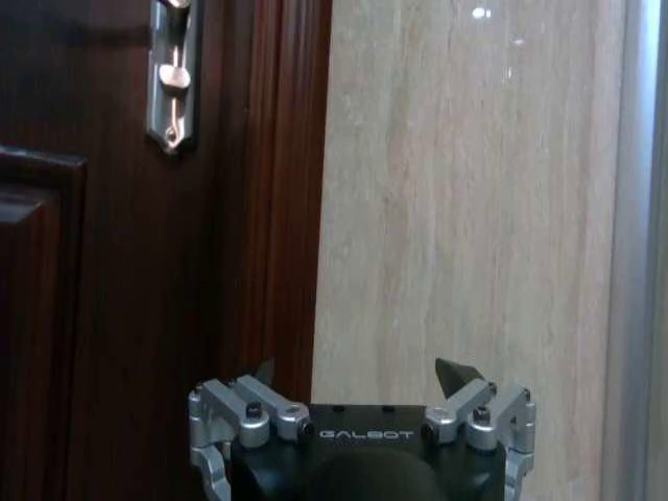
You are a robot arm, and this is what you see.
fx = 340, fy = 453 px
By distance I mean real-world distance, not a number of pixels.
1. Estimate the distance that separates the point at [87, 452] and the point at [127, 305]. A rough figure will do.
103 millimeters
2. In this picture, how far from the camera is the point at [129, 449]? A rough figure will do.
314 millimeters
3. What's the as-the-crow-flies distance from the point at [260, 58] to the point at [154, 82]? A rough figure will do.
118 millimeters
4. Between the point at [129, 449] and the point at [650, 218], how far is it? A rough figure will do.
686 millimeters
5. Which object lies further away from the lens, the point at [154, 82] or the point at [585, 409]?
The point at [585, 409]
6. So which is further, the point at [87, 452] or the point at [650, 218]?
The point at [650, 218]
7. Camera-wise, the point at [260, 58] or the point at [127, 305], which is closer?
The point at [260, 58]
